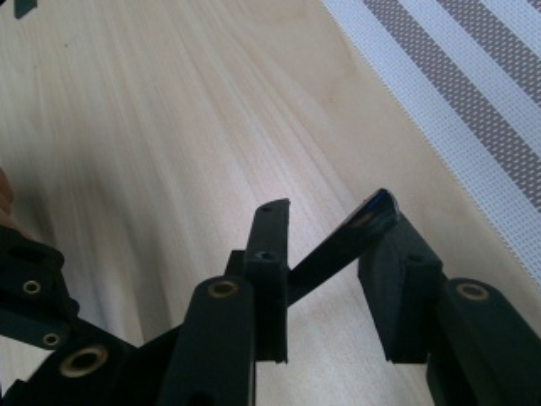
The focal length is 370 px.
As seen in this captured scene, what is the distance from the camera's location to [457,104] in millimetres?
140

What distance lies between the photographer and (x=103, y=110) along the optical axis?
0.233 m

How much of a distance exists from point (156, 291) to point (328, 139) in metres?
0.111

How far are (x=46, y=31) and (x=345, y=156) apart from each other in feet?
0.857

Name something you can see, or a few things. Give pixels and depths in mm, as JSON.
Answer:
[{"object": "striped mat", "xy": [538, 127], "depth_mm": 125}]

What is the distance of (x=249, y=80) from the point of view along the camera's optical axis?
7.38 inches

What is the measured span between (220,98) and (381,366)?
14.5cm

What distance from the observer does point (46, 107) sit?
26.1 cm

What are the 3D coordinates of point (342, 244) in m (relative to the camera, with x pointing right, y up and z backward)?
(0.016, -0.009, -0.083)

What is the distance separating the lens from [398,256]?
7.3cm

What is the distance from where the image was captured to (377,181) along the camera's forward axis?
147mm

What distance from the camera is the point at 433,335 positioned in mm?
70

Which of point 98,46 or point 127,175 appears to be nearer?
point 127,175

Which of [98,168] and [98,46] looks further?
[98,46]

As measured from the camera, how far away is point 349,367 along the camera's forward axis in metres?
0.137

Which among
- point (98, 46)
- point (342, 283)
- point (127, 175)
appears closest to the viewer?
point (342, 283)

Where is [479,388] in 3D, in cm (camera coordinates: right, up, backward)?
(3.0, -2.6, -5.0)

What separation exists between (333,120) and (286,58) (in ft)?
0.145
